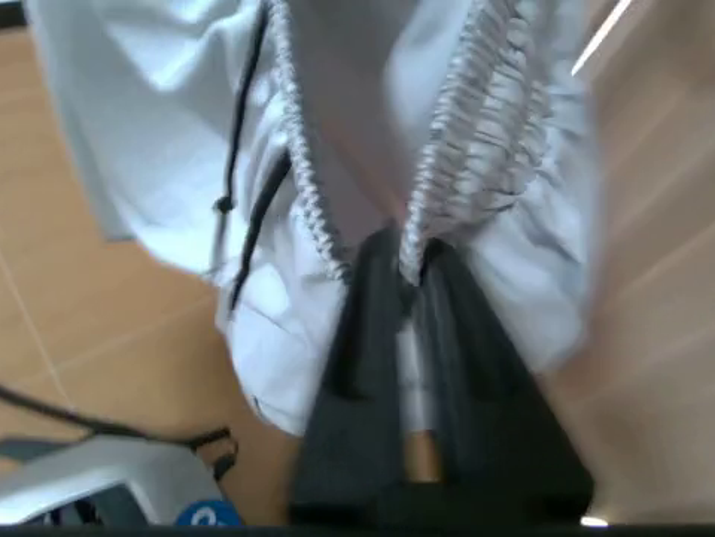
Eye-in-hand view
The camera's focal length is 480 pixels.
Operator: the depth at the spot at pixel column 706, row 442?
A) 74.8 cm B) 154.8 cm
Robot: A
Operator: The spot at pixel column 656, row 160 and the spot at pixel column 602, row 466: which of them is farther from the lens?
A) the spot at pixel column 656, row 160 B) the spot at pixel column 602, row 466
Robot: B
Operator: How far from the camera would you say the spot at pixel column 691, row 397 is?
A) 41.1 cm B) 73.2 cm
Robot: B
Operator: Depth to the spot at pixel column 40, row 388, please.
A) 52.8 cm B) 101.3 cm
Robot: B
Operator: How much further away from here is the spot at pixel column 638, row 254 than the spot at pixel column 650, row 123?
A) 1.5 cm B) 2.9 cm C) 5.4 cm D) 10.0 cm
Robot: D
